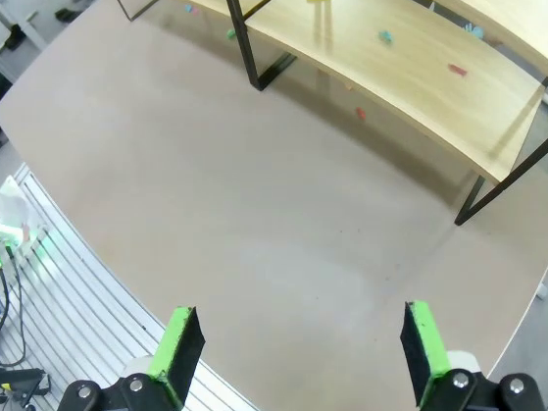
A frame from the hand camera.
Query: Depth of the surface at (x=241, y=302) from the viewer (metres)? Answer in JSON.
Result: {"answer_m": 0.472}
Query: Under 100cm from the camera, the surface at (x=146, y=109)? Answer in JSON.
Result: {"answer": true}
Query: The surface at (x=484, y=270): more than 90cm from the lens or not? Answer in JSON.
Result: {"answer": false}
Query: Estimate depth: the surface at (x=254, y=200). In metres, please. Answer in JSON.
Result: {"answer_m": 0.507}
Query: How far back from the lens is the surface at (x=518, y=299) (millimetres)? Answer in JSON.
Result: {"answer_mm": 412}
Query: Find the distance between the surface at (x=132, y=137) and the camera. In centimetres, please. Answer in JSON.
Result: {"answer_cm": 56.7}
